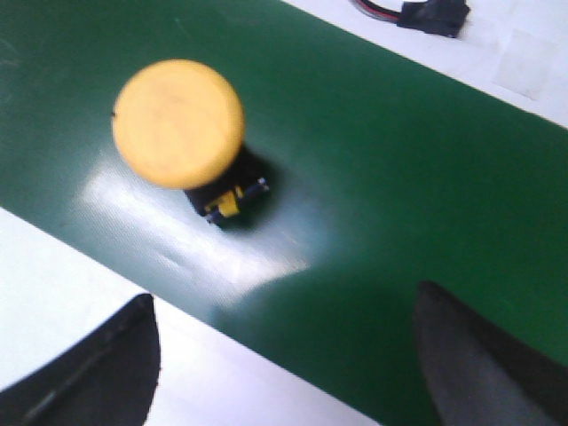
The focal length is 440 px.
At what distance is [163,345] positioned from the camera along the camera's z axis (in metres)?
0.253

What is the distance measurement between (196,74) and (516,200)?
150 millimetres

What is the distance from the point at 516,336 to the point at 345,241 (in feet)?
0.258

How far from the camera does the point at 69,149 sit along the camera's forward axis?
0.202m

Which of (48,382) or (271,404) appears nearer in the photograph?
(48,382)

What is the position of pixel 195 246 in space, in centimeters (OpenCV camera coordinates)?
(-3.8, 1.9, 19.2)

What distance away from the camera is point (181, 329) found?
0.255 meters

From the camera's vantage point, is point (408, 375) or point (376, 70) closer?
point (408, 375)

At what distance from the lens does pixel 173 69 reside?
113 millimetres

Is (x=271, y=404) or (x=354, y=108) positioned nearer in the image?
(x=354, y=108)

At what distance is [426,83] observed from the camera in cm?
20.2

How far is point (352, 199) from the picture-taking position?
19.4 centimetres

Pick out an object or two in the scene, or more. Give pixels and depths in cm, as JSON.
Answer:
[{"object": "button", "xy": [178, 122], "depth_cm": 11.3}]

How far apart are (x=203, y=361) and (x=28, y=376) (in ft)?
0.601

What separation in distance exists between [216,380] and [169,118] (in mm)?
183

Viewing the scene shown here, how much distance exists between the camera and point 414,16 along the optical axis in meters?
0.274

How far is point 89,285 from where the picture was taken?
0.261 m

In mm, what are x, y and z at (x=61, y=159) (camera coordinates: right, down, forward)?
(-100, -20, 201)
